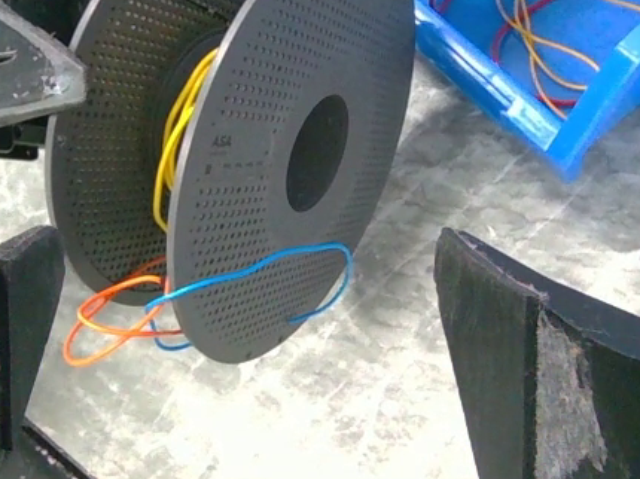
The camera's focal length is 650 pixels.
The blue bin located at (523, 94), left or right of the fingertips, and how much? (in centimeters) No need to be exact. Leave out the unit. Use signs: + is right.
12
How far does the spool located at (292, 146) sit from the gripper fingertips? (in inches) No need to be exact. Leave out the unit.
4
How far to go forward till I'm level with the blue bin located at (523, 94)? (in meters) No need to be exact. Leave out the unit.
0.14
